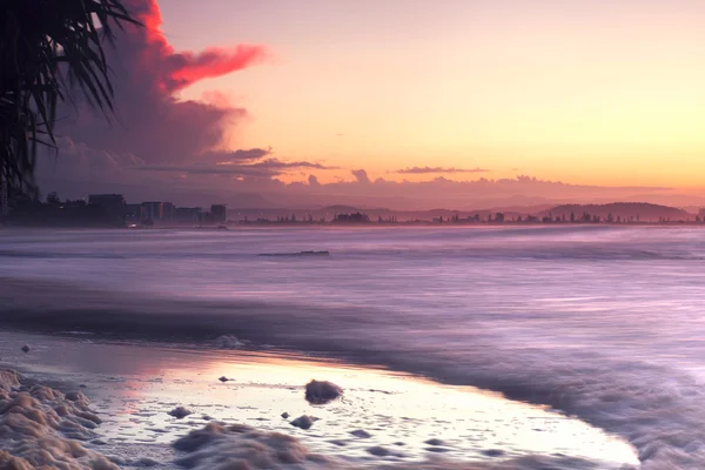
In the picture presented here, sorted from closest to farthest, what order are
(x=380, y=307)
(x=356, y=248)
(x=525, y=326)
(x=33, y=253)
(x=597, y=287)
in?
(x=525, y=326) < (x=380, y=307) < (x=597, y=287) < (x=33, y=253) < (x=356, y=248)

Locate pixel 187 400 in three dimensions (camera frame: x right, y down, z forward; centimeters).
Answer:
(-150, 150, 731)

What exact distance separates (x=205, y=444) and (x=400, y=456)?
1355 mm

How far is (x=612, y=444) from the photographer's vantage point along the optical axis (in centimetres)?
644

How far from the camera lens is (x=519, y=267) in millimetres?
40188

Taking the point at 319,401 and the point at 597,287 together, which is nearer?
the point at 319,401

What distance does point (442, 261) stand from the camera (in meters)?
46.6

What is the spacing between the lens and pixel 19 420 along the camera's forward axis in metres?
5.39

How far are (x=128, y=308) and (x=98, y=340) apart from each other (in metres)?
6.06

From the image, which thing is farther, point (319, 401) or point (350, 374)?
point (350, 374)

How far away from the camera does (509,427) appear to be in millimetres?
6758

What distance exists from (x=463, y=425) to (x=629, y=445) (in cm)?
133

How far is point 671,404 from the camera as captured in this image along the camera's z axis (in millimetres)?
8023

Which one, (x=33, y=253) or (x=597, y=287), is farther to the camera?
(x=33, y=253)

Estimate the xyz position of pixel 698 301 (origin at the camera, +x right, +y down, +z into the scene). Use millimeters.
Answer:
(9075, 1741, 21031)

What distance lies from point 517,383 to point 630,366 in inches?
87.2

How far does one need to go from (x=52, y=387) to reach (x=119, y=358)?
2.39 m

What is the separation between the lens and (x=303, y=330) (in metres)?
14.5

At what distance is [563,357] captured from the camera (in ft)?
36.8

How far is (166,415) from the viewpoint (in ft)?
21.6

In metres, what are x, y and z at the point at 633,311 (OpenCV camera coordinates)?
(6.37, 1.74, 18.16)

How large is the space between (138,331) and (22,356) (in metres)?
3.82

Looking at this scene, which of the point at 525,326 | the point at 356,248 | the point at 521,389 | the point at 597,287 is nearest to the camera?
the point at 521,389
